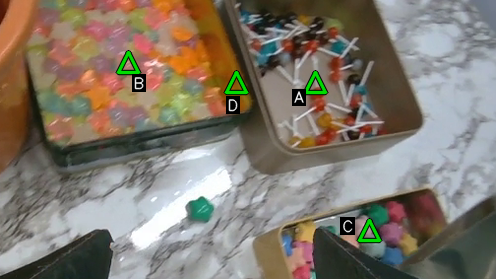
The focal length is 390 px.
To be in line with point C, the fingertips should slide 15.2 cm right.
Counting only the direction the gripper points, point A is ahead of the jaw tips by 29.3 cm.
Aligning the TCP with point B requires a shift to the left.
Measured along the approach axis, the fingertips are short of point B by 23.4 cm.
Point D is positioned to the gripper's right.
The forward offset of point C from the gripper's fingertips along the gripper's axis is 13.4 cm.
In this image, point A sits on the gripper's right.
